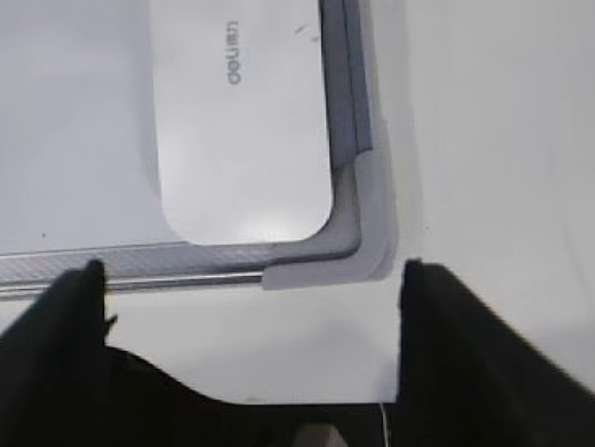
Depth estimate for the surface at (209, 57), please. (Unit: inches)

Approx. 10.8 inches.

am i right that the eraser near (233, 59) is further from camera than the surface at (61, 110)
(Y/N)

N.

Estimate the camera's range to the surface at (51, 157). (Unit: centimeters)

Approx. 31.7 centimeters.

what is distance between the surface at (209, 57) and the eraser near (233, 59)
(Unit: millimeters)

Approx. 9 millimeters.

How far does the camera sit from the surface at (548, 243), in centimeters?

Approx. 30.2 centimeters.

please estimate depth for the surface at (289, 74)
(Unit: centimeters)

Approx. 27.1 centimeters.

